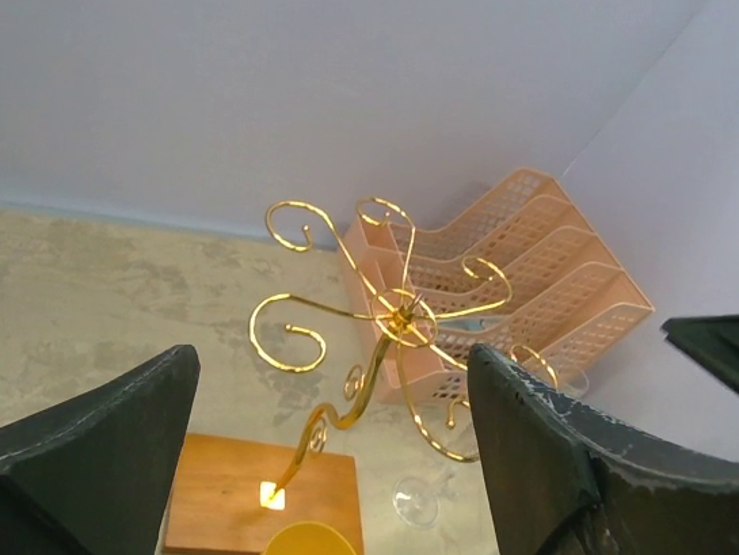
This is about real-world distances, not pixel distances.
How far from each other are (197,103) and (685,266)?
2.632 ft

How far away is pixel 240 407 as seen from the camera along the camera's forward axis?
0.654 metres

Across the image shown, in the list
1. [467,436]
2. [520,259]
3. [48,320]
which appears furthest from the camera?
[520,259]

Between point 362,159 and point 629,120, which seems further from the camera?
point 629,120

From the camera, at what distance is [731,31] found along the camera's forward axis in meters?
0.831

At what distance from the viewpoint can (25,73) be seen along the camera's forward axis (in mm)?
613

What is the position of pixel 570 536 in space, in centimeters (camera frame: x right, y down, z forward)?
(3.1, 4.0, 8.2)

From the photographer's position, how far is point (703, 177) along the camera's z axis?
0.852 m

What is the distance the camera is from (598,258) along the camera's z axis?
0.849 m

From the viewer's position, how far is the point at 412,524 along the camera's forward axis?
654 mm

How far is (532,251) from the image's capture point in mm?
856

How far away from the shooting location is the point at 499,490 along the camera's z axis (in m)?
0.117

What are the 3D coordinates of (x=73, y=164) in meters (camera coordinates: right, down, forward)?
(-0.410, -0.156, 0.717)

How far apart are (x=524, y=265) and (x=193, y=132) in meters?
0.557

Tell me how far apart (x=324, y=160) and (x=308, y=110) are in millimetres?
99

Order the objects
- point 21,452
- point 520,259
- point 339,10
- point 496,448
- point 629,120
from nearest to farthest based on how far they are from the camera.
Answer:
point 21,452 < point 496,448 < point 339,10 < point 520,259 < point 629,120

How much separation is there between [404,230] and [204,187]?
0.364 meters

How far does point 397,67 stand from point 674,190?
51.3cm

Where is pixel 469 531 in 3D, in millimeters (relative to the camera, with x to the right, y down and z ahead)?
(130, 328, 686)

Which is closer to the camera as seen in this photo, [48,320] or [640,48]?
[48,320]

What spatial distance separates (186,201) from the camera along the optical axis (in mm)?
825

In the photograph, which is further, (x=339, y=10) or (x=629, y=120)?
(x=629, y=120)

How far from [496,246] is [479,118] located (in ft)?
0.735
